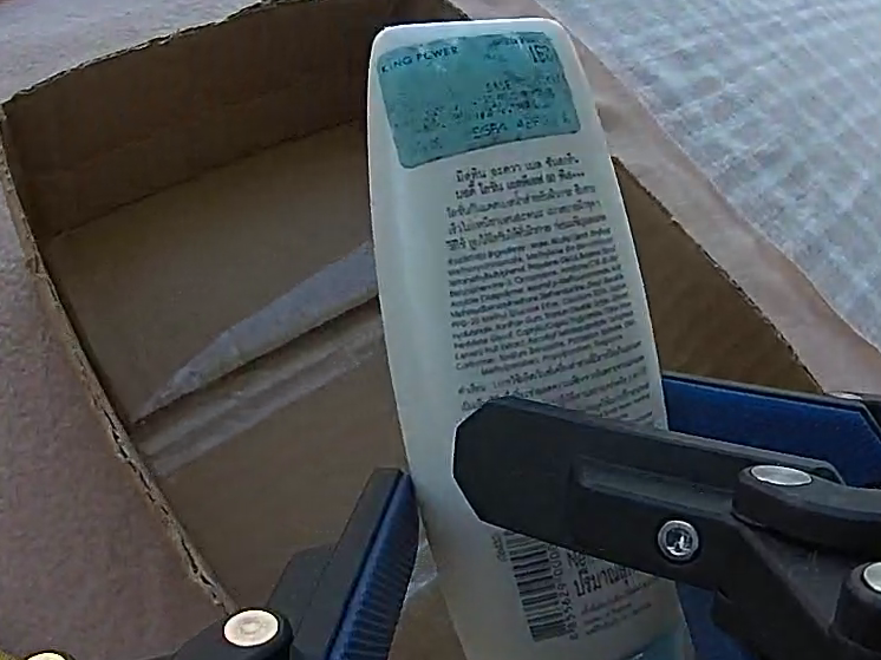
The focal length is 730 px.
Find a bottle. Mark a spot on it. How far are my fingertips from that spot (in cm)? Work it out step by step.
Where the fingertips would meet: at (541, 487), depth ≈ 13.1 cm
Bottle: at (510, 320), depth ≈ 10.8 cm
Ahead = object depth - fingertip depth = 10.8 - 13.1 = -2.3 cm
Right of the fingertips ≈ -0.5 cm
Down from the fingertips ≈ -3.1 cm
Straight-line distance = √(ahead² + right² + down²) = √((-2.3)² + (-0.5)² + (-3.1)²) = 3.9 cm
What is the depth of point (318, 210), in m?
0.257
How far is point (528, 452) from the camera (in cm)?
9.5
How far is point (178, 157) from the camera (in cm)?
23.2
